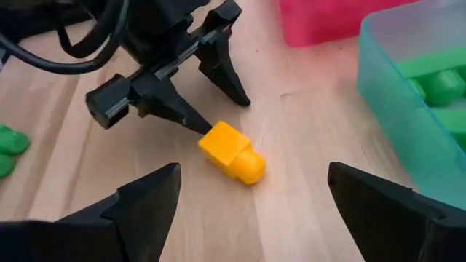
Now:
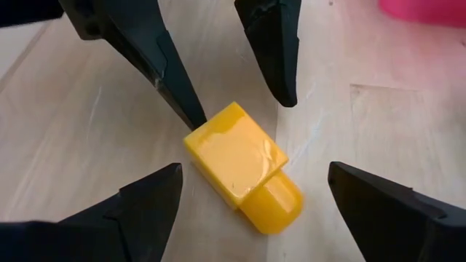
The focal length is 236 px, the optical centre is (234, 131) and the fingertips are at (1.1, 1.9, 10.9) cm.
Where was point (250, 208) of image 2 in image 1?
[236, 169]
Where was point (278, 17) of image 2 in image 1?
[221, 68]
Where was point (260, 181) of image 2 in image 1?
[237, 153]
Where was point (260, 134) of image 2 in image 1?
[235, 132]
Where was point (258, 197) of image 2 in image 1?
[237, 161]
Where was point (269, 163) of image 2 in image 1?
[241, 145]
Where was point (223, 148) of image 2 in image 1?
[218, 143]
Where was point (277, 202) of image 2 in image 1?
[247, 162]
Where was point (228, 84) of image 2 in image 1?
[211, 114]
